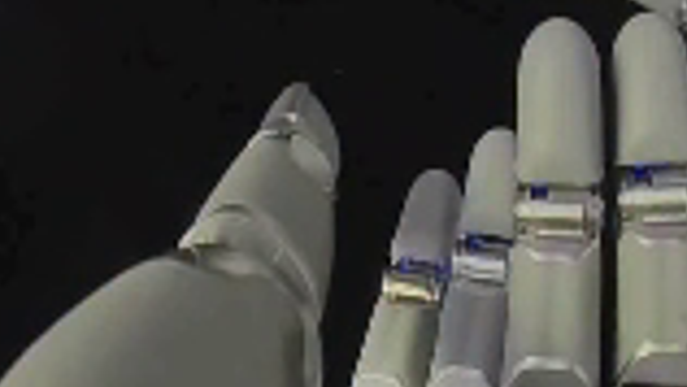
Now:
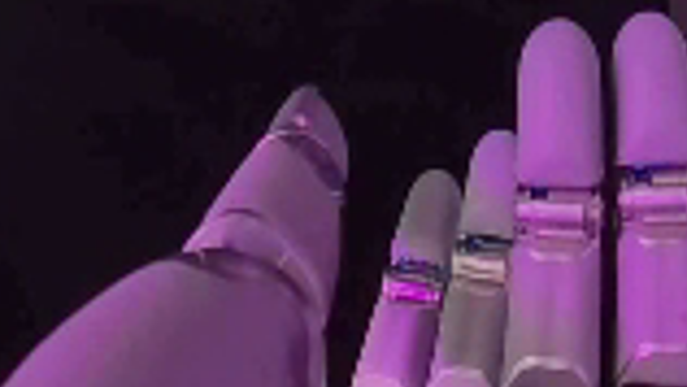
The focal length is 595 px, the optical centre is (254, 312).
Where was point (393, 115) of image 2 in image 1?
[405, 28]
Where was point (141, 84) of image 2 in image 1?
out of view
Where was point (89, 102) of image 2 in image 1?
[93, 9]
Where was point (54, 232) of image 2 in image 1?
[56, 137]
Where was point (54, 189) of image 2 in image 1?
[57, 94]
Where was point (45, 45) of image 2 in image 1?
out of view
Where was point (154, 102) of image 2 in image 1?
[159, 12]
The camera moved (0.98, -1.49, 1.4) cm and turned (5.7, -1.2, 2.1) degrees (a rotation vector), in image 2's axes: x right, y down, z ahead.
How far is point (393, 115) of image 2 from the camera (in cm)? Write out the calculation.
In image 1: (405, 28)
Lens distortion: too large to triangulate
Depth ~ 63.3 cm
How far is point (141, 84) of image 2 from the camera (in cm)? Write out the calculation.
In image 1: out of view, so can't triangulate
Depth ~ 69.3 cm
